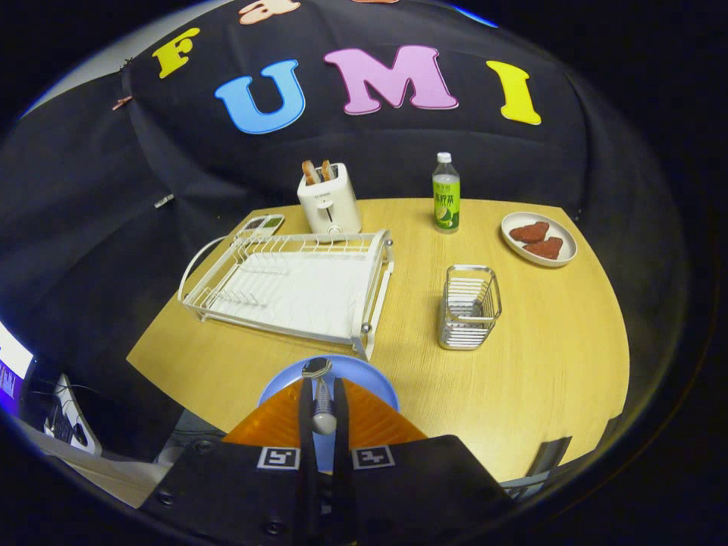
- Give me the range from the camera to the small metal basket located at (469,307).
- I'd estimate 39.3 centimetres.
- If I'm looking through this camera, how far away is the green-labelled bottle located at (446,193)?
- Close to 50.6 centimetres.
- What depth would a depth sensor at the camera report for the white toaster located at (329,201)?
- The camera is 53.6 centimetres from the white toaster located at (329,201).
